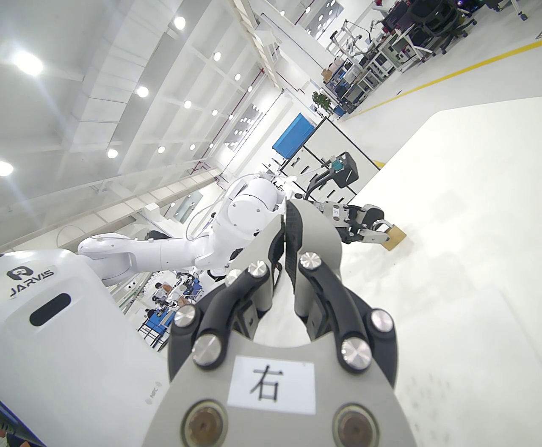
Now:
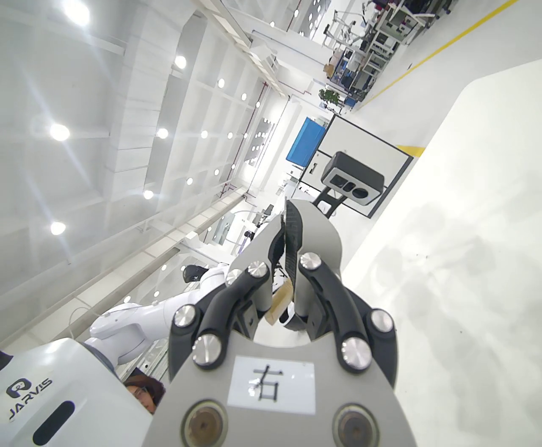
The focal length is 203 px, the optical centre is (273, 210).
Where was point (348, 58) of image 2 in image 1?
[346, 69]
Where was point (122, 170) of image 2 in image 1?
[92, 119]
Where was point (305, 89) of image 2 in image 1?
[300, 87]
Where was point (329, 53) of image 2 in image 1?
[330, 59]
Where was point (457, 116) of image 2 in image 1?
[421, 135]
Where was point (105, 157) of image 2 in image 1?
[76, 101]
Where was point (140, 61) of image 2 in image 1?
[139, 9]
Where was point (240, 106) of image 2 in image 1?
[232, 85]
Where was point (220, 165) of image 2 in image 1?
[197, 140]
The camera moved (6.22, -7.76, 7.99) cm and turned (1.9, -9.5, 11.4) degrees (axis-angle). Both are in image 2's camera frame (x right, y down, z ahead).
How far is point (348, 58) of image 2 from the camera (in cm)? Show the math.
Match in image 1: (346, 69)
Lens distortion: small
Corrected for the turn = (346, 69) rotated by (-1.9, 9.5, -11.4) degrees = (353, 55)
Parallax in x = 353 - 348 = 5 px, too small to triangulate
Estimated depth: about 515.9 cm
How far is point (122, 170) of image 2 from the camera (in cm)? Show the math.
Match in image 1: (92, 119)
Lens distortion: too large to triangulate
Estimated depth: about 323.6 cm
